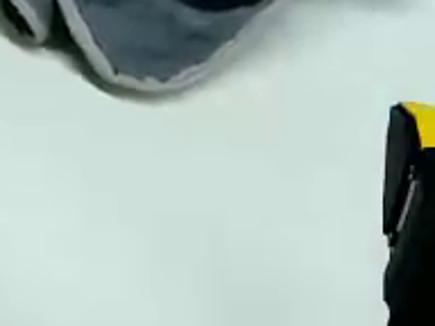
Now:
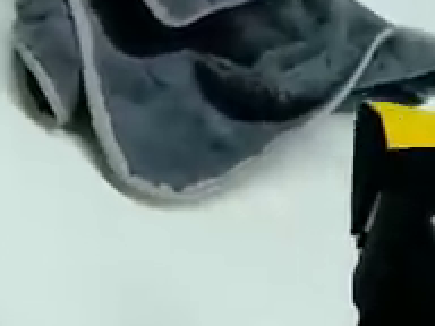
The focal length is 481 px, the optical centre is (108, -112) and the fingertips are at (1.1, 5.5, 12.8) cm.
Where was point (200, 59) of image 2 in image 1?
out of view
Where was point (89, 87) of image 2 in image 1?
out of view
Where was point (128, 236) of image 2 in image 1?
[114, 133]
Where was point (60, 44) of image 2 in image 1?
out of view
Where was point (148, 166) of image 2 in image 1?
[131, 63]
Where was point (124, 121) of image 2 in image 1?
[101, 26]
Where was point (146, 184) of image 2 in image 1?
[131, 80]
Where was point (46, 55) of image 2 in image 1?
out of view
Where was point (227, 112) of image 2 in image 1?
[198, 5]
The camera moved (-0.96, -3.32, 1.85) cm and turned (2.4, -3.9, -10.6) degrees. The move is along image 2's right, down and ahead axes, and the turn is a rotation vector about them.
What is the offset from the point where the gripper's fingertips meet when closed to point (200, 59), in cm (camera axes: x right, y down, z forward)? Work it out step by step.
Same point in image 1: out of view, so can't triangulate
Depth ≈ 24.7 cm
Right of the camera ≈ 5.0 cm
Down from the camera ≈ 9.3 cm
Offset = (right, down, depth) - fingertips = (5.0, 9.3, 24.7) - (1.1, 5.5, 12.8) = (3.9, 3.8, 11.9) cm
Would the fingertips close on that exact spot? no
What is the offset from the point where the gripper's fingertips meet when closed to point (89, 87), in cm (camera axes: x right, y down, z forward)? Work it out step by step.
Same point in image 1: out of view, so can't triangulate
Depth ≈ 21.1 cm
Right of the camera ≈ -0.9 cm
Down from the camera ≈ 9.3 cm
Offset = (right, down, depth) - fingertips = (-0.9, 9.3, 21.1) - (1.1, 5.5, 12.8) = (-2.0, 3.8, 8.3) cm
Would the fingertips close on that exact spot? no
